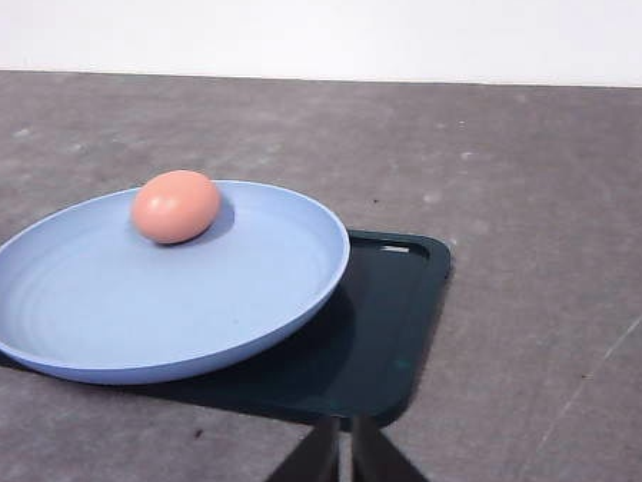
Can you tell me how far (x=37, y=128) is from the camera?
650 mm

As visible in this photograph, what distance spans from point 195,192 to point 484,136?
0.282m

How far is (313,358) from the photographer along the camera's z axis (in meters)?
0.315

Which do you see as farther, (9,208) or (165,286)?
(9,208)

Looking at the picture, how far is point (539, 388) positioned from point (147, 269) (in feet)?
0.759

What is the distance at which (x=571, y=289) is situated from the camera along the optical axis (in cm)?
36.0

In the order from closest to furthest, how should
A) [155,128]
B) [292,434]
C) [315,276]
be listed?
[292,434] → [315,276] → [155,128]

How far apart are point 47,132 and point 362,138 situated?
30.4 centimetres

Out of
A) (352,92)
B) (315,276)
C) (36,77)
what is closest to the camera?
(315,276)

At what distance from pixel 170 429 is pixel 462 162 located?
1.090 ft

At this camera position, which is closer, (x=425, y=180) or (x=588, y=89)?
(x=425, y=180)

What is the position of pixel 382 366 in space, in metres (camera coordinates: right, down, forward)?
(0.029, 0.060, 0.306)

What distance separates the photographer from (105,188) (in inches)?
20.47

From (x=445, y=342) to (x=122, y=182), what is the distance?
315mm

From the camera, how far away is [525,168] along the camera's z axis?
1.663 ft

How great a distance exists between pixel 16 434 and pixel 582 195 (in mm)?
383

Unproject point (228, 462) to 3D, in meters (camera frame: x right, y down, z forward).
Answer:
(-0.039, 0.093, 0.268)

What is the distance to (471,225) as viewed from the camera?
43.3cm

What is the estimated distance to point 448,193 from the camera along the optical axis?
0.474 metres

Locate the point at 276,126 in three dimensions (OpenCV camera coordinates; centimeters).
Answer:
(-4.2, -10.8, 62.2)

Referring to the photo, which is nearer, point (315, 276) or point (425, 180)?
point (315, 276)

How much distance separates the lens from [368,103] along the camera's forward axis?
66.2 centimetres

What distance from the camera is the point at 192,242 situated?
16.31 inches
